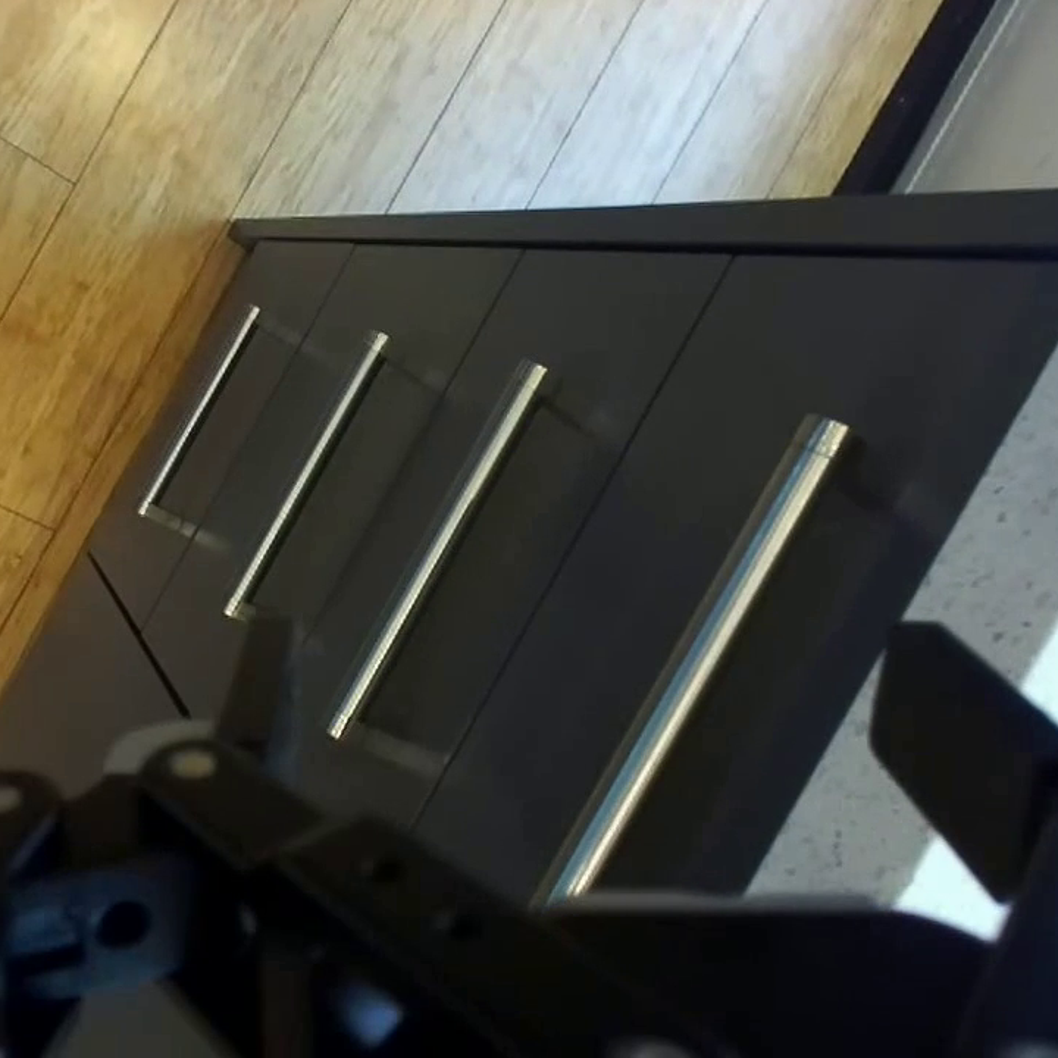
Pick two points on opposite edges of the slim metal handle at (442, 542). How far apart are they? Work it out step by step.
Physical size: about 17.2 cm
Edge pixels: (337, 740), (537, 365)
Size in pixels = sqrt((537 - 337)^2 + (740 - 365)^2) = 425 px
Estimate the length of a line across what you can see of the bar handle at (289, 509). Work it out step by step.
Physical size: about 17.2 cm
Edge pixels: (234, 618), (379, 332)
Size in pixels = sqrt((379 - 234)^2 + (618 - 332)^2) = 321 px
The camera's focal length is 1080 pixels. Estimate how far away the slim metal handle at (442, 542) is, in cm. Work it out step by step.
Distance = focal length * physical size / size in pixels = 1080 * 17.2 / 425 = 43.7 cm
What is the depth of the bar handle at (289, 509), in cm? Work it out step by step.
Distance = focal length * physical size / size in pixels = 1080 * 17.2 / 321 = 57.9 cm
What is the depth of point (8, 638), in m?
1.05
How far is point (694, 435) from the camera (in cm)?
39.0
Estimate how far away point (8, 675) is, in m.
1.06
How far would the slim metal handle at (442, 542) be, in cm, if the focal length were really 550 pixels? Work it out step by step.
Distance = focal length * physical size / size in pixels = 550 * 17.2 / 425 = 22.3 cm
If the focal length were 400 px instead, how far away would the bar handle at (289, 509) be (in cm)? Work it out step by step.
Distance = focal length * physical size / size in pixels = 400 * 17.2 / 321 = 21.4 cm
